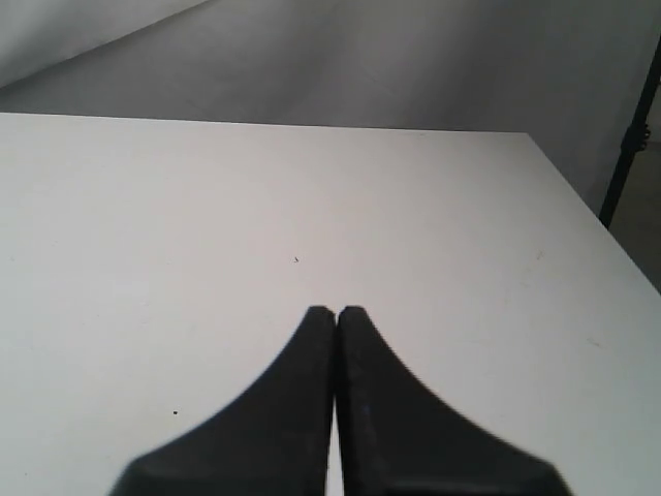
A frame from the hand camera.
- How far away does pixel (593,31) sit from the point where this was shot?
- 82.1 centimetres
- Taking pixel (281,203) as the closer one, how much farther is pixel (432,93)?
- 37.2 centimetres
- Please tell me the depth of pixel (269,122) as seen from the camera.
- 93.1 centimetres
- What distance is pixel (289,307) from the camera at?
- 39.0 centimetres
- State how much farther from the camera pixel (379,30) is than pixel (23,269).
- 42.9 centimetres
